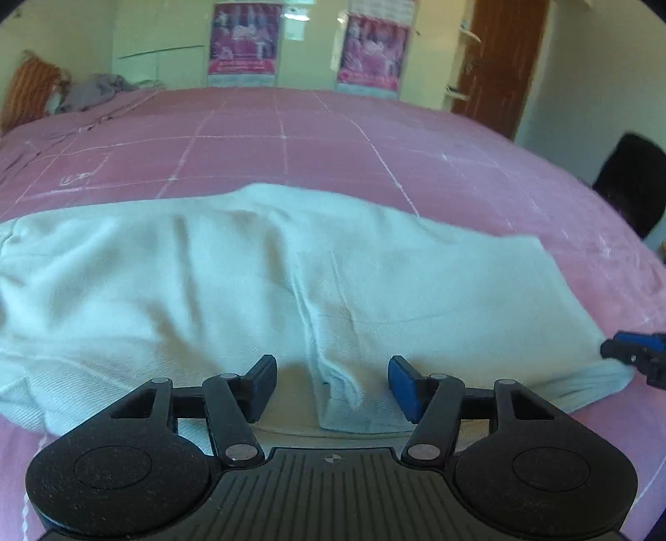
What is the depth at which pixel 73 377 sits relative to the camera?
12.5 cm

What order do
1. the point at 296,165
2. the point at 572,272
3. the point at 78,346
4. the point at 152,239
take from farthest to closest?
the point at 296,165 > the point at 572,272 > the point at 152,239 > the point at 78,346

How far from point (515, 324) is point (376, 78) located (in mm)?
1931

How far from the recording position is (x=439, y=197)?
425 millimetres

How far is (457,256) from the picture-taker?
275 millimetres

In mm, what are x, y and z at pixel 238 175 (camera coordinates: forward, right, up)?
(383, -124, 148)

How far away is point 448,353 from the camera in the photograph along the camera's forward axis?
7.06 inches

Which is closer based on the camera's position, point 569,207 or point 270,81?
point 569,207

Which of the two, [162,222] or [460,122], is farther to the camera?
[460,122]

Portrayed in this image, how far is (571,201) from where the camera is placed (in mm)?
609

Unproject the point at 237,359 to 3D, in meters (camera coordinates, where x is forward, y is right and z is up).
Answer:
(0.171, -0.055, -0.041)

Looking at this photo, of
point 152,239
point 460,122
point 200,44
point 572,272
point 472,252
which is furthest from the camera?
point 200,44

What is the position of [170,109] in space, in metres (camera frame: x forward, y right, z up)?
(0.628, -0.415, 0.456)

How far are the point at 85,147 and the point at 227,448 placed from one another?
65.8 cm

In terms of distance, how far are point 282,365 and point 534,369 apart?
6.39 inches

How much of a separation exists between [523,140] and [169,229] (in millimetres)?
3322

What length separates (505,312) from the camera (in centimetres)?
22.3

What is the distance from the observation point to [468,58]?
190.4 cm

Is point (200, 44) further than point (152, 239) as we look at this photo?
Yes

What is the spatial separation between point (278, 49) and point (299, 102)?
1.03 m

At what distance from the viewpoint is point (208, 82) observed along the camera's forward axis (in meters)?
1.42

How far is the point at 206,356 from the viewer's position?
167 millimetres

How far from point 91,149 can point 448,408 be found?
2.186 ft
